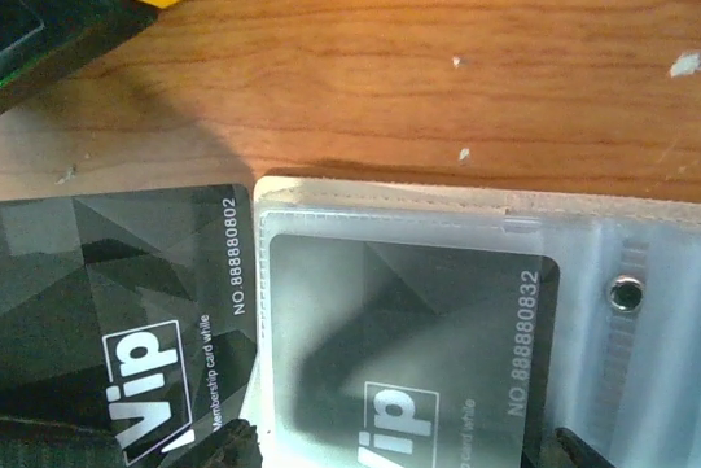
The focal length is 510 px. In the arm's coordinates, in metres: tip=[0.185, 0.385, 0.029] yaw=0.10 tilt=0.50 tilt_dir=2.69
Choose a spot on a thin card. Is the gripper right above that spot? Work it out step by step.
Thin card: at (412, 349)
Spot straight below the gripper: (410, 437)
Error right in the image ≈ 0.001 m
Error up in the image ≈ 0.018 m
Image right, in the arm's axes = (cos(yaw), sin(yaw)) = (cos(0.10), sin(0.10)) = (0.995, 0.100)
Image up, in the arm's axes = (-sin(yaw), cos(yaw)) = (-0.100, 0.995)
Move = error right * image right + error up * image up = 0.001 * (0.995, 0.100) + 0.018 * (-0.100, 0.995) = (-0.001, 0.018) m
New position = tip + move = (0.185, 0.385) + (-0.001, 0.018) = (0.184, 0.403) m
Distance to move = sqrt((-0.001)^2 + 0.018^2) = 0.018 m
Lined up (within 0.02 m)? 0.018 < 0.02, so yes
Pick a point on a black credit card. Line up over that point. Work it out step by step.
Black credit card: at (118, 297)
Spot straight below the gripper: (410, 437)
Error right in the image ≈ -0.055 m
Error up in the image ≈ 0.027 m
Image right, in the arm's axes = (cos(yaw), sin(yaw)) = (cos(0.10), sin(0.10)) = (0.995, 0.100)
Image up, in the arm's axes = (-sin(yaw), cos(yaw)) = (-0.100, 0.995)
Move = error right * image right + error up * image up = -0.055 * (0.995, 0.100) + 0.027 * (-0.100, 0.995) = (-0.057, 0.021) m
New position = tip + move = (0.185, 0.385) + (-0.057, 0.021) = (0.128, 0.406) m
Distance to move = sqrt((-0.057)^2 + 0.021^2) = 0.061 m
Lined up already (within 0.02 m)? 0.061 >= 0.02, so no
